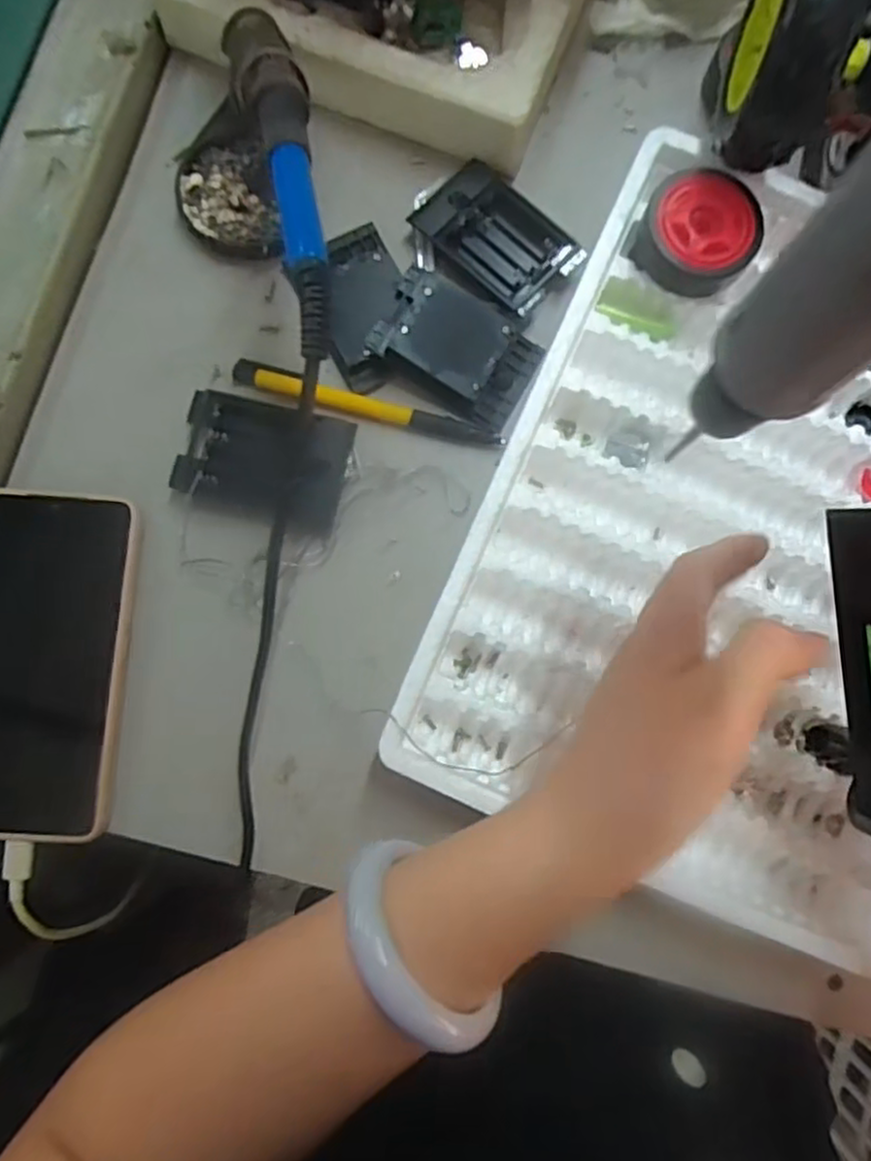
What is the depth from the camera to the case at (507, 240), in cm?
37.9
